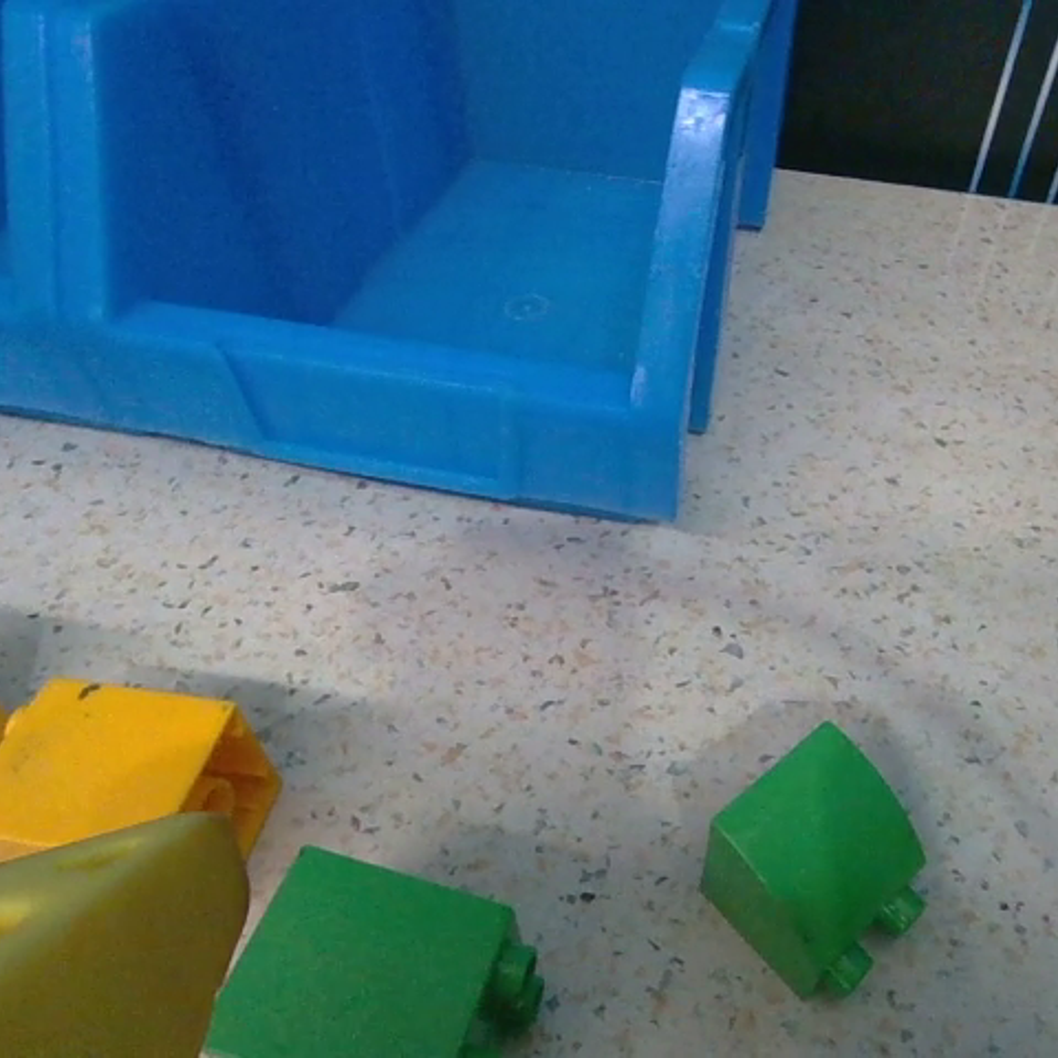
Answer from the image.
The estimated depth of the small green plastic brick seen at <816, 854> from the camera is 15.0 centimetres.
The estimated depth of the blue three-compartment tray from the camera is 33.5 centimetres.
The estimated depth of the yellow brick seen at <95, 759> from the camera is 15.3 centimetres.
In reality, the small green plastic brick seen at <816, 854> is 3.8 centimetres wide.
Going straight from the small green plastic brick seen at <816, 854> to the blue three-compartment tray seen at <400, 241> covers 28.3 centimetres.
